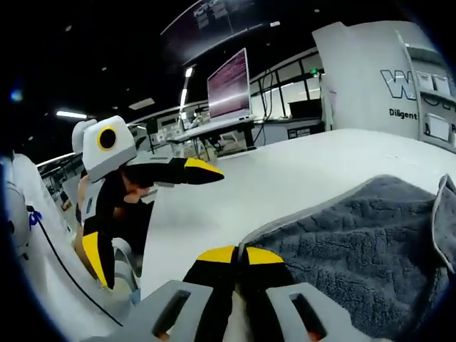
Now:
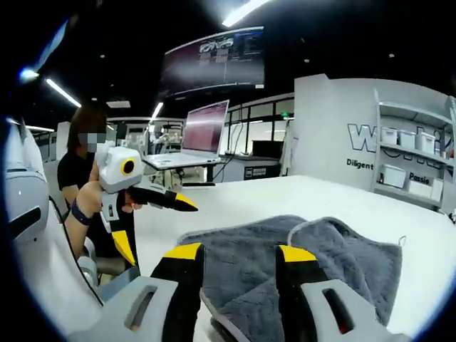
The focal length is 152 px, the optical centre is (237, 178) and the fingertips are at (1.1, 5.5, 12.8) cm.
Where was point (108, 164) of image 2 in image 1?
[83, 144]
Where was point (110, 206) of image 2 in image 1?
[90, 199]
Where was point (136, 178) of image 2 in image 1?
[126, 152]
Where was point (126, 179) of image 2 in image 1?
[110, 156]
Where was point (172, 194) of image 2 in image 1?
[179, 160]
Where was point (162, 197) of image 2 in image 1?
[167, 168]
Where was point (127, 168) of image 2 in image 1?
[106, 141]
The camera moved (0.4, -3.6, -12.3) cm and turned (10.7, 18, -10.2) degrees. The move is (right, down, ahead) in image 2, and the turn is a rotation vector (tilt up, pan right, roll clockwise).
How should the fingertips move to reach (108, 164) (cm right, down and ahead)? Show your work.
Match in image 1: (83, 144)
Lens distortion: too large to triangulate
Depth ≈ 16.1 cm
Right of the camera ≈ -18.9 cm
Down from the camera ≈ -1.9 cm
Offset = (right, down, depth) − fingertips = (-18.9, -1.9, 16.1) − (1.1, 5.5, 12.8) = (-20.0, -7.4, 3.3) cm
Between the fingers? no
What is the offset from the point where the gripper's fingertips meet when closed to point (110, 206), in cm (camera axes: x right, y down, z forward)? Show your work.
Match in image 1: (90, 199)
Lens distortion: too large to triangulate
Depth ≈ 15.3 cm
Right of the camera ≈ -17.8 cm
Down from the camera ≈ 4.0 cm
Offset = (right, down, depth) − fingertips = (-17.8, 4.0, 15.3) − (1.1, 5.5, 12.8) = (-18.9, -1.5, 2.5) cm
Between the fingers? no
